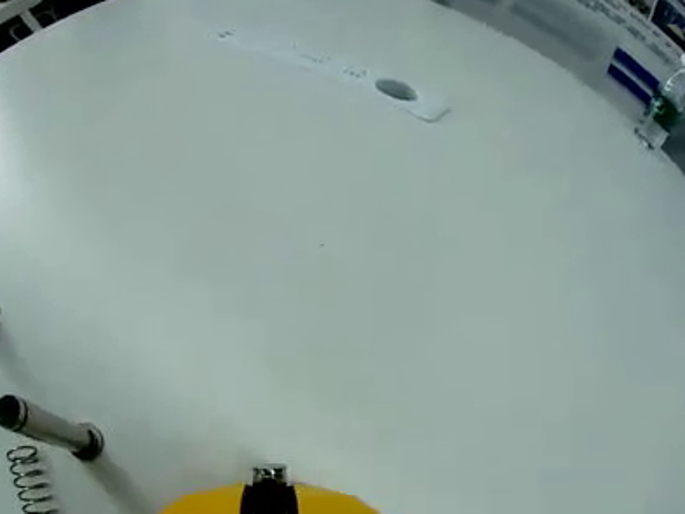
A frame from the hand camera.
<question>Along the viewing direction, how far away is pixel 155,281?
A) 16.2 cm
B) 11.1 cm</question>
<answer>A)</answer>
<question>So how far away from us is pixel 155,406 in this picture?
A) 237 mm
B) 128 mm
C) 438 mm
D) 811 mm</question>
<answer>B)</answer>
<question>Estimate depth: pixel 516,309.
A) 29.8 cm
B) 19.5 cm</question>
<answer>B)</answer>
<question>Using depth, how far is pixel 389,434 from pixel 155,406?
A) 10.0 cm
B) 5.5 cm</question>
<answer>A)</answer>
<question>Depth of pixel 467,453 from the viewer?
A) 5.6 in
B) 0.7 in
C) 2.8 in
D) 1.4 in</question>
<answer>A)</answer>
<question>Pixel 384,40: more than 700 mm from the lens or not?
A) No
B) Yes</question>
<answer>A)</answer>
